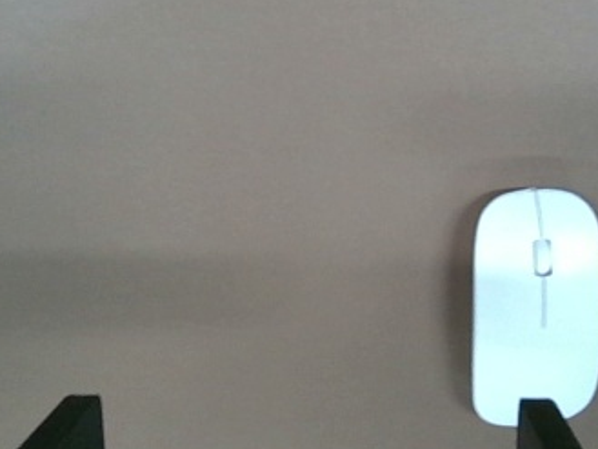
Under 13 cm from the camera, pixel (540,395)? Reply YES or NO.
NO
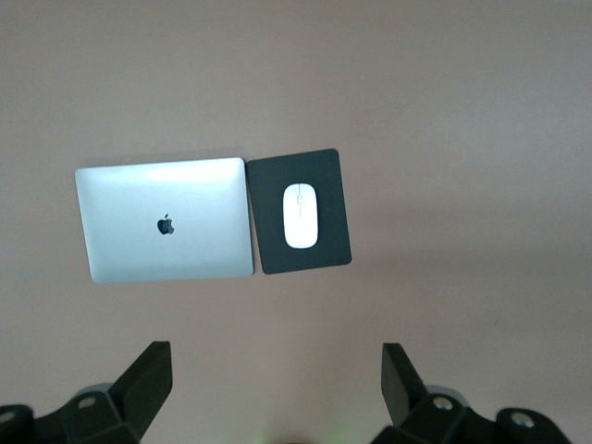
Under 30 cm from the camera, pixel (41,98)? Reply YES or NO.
NO
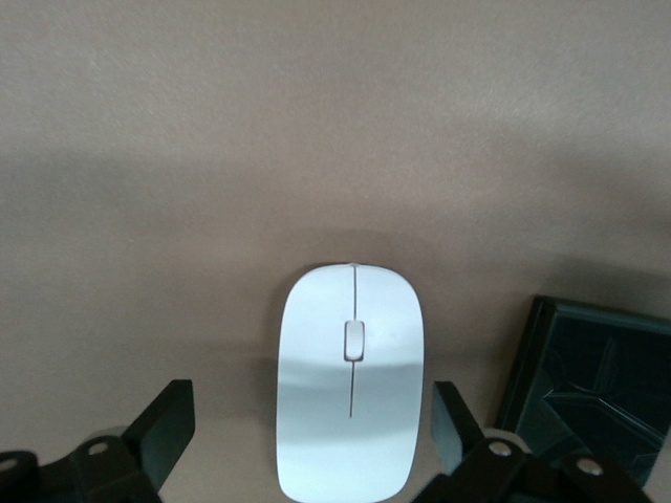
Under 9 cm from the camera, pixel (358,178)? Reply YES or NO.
NO
